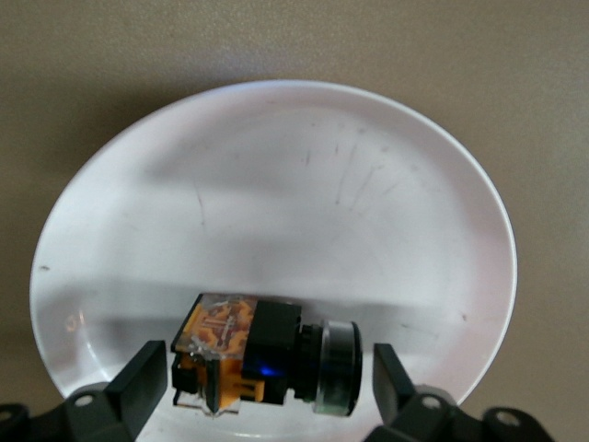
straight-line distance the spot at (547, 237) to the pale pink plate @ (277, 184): 12.5 centimeters
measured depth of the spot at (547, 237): 15.9 centimeters
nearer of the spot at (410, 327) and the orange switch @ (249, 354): the orange switch @ (249, 354)
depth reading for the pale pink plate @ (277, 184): 13.5 centimeters
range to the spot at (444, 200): 13.9 centimeters
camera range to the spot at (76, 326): 14.0 centimeters
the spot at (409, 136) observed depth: 12.5 centimeters
